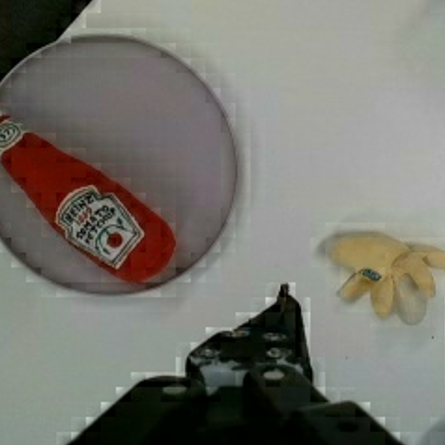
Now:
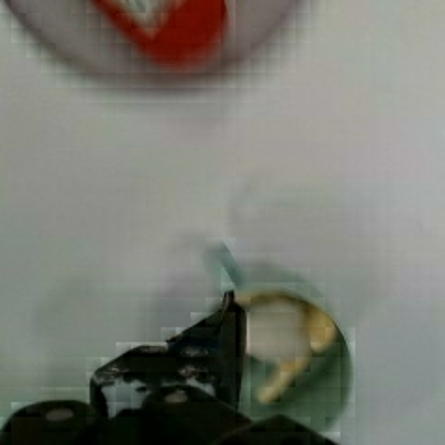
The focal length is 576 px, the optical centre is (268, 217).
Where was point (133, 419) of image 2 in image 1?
on the gripper
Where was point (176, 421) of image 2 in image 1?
on the gripper
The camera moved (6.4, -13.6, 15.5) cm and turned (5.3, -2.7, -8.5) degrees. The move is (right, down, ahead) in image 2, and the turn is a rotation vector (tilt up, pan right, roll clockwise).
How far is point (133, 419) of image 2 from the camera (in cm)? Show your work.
Match in image 1: it moves with the camera, so can't triangulate
Estimated depth ≈ 10.3 cm
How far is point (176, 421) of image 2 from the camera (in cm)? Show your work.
Match in image 1: it moves with the camera, so can't triangulate
Estimated depth ≈ 9.4 cm
